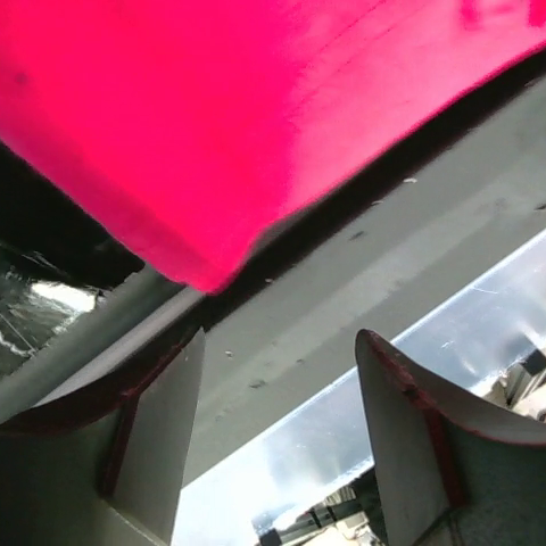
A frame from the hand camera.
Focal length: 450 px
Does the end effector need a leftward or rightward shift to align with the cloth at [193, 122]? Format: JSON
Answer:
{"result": "left"}
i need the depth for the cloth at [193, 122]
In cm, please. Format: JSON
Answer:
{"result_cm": 9}
